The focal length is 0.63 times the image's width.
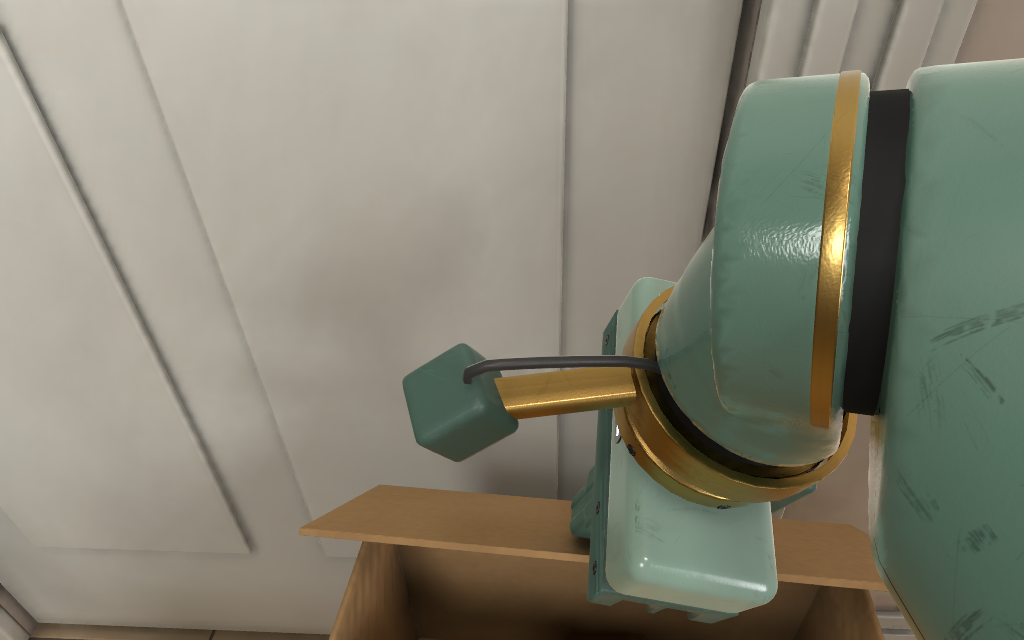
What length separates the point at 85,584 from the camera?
0.782 metres

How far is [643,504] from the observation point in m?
0.197

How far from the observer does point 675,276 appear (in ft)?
1.519

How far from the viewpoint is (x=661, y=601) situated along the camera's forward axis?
0.210m

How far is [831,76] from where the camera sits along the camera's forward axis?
5.19 inches

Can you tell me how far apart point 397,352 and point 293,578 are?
394mm

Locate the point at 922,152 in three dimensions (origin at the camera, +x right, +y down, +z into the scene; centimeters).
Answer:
(6.9, -2.8, 10.9)

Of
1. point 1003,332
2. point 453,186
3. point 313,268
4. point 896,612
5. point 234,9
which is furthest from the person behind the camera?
point 896,612

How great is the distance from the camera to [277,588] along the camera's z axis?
0.763 meters

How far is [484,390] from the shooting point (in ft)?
0.583

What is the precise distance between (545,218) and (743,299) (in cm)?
31.7

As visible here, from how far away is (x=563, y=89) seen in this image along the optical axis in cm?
37.9

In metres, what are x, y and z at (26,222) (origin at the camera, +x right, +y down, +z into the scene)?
(-0.340, -0.068, 0.455)

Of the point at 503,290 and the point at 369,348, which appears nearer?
the point at 503,290

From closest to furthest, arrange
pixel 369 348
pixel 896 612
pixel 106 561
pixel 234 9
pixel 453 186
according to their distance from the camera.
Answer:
pixel 234 9, pixel 453 186, pixel 369 348, pixel 896 612, pixel 106 561

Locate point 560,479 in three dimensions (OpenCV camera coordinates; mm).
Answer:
(46, 150, 610)

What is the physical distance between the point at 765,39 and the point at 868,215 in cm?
26.2

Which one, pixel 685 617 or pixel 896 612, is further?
pixel 896 612

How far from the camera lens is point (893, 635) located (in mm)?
699

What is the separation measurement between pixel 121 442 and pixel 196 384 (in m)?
0.114

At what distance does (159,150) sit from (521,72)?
9.57 inches

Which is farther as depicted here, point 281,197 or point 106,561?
point 106,561

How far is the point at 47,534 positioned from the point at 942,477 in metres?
0.857
